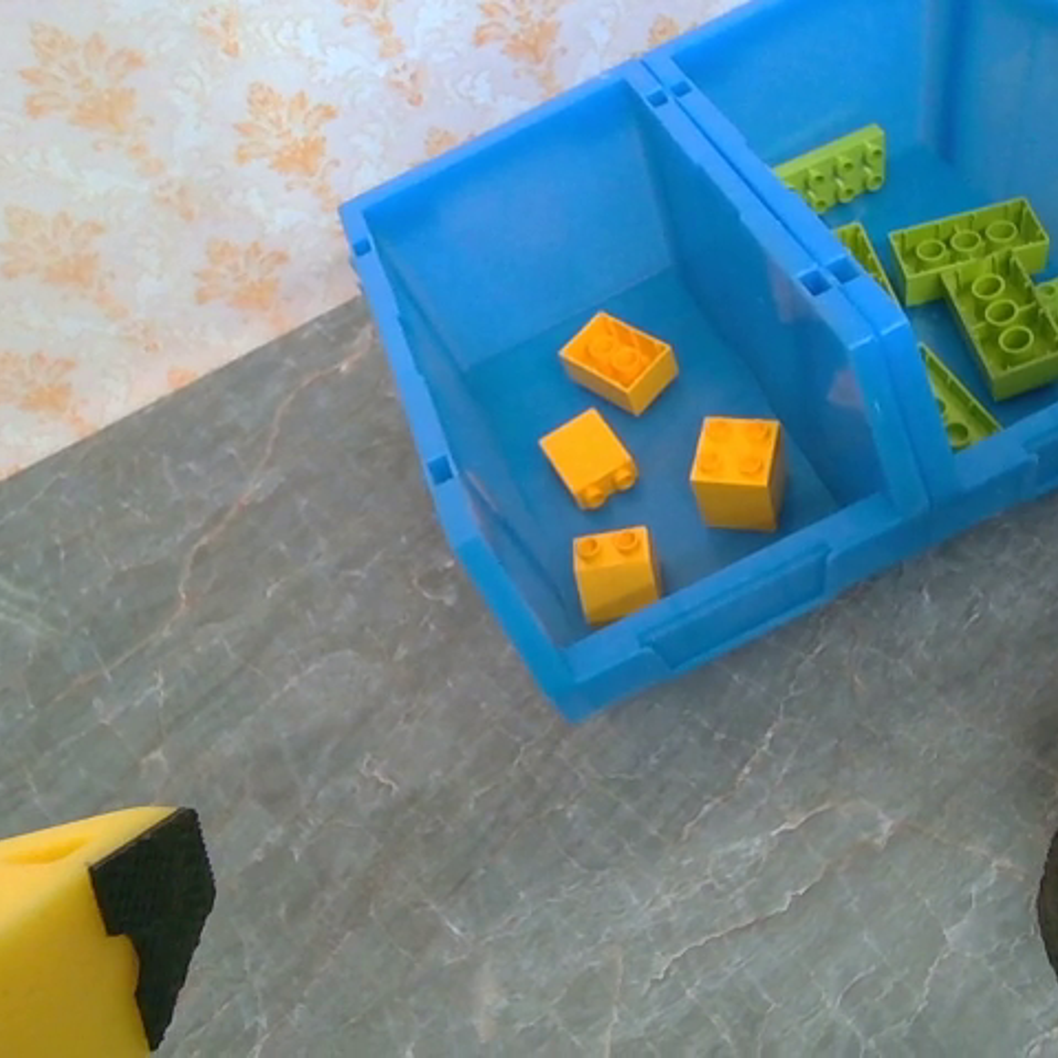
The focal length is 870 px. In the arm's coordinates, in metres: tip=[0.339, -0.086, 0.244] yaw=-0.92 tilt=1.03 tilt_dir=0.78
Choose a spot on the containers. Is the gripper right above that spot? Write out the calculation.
Containers: at (397, 221)
Spot straight below the gripper: (788, 999)
Error right in the picture: about -0.135 m
Error up in the picture: about 0.308 m
Picture right, in the arm's axes = (cos(yaw), sin(yaw)) = (cos(-0.92), sin(-0.92)) = (0.606, -0.796)
Picture up, in the arm's axes = (-sin(yaw), cos(yaw)) = (0.796, 0.606)
Move = error right * picture right + error up * picture up = -0.135 * (0.606, -0.796) + 0.308 * (0.796, 0.606) = (0.163, 0.294) m
Goal = tip + move = (0.339, -0.086) + (0.163, 0.294) = (0.502, 0.208) m
Length of the move = sqrt(0.163^2 + 0.294^2) = 0.336 m
Lined up (within 0.02 m)? 0.336 >= 0.02, so no
